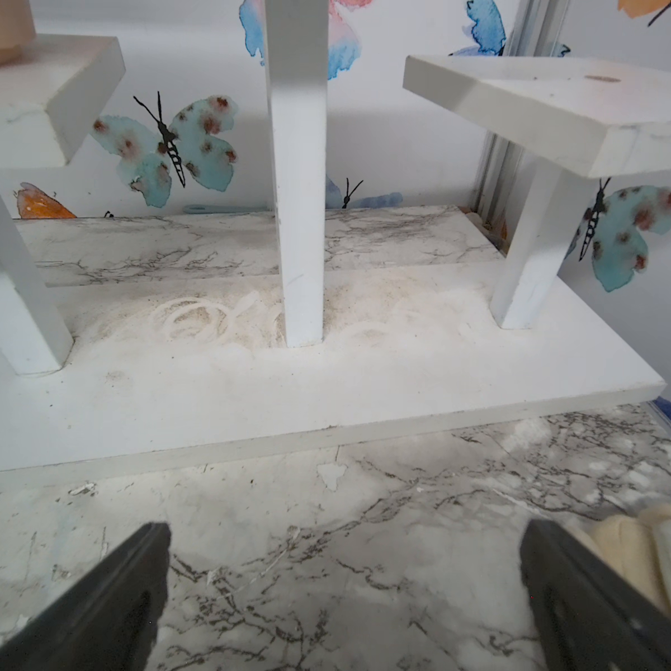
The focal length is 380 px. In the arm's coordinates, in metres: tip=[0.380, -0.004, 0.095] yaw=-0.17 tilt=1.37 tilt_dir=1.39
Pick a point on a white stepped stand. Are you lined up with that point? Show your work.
White stepped stand: pixel (609, 119)
Where the gripper would land if lowered vertically: (327, 656)
Offset right in the image ≈ 0.084 m
Offset up in the image ≈ 0.096 m
Image right, in the arm's axes = (cos(yaw), sin(yaw)) = (cos(-0.17), sin(-0.17)) = (0.986, -0.169)
Image up, in the arm's axes = (-sin(yaw), cos(yaw)) = (0.169, 0.986)
Move = offset right · image right + offset up · image up = 0.084 · (0.986, -0.169) + 0.096 · (0.169, 0.986) = (0.099, 0.080) m
Target = tip + move = (0.380, -0.004) + (0.099, 0.080) = (0.479, 0.076) m
Length of the move = √(0.099² + 0.080²) = 0.127 m
Lined up (within 0.02 m)? 0.127 ≥ 0.02, so no
